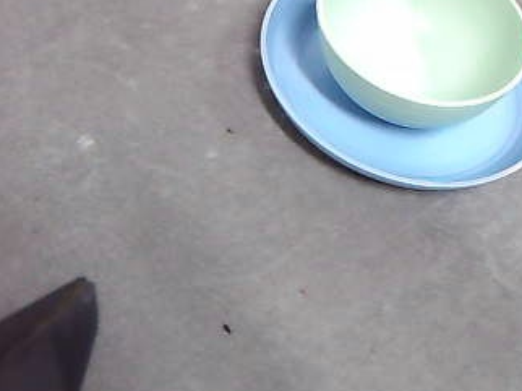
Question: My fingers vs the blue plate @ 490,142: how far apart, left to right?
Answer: 7.4cm to the right

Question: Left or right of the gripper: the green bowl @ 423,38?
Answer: right

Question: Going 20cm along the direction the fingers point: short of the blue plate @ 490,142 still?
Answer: yes

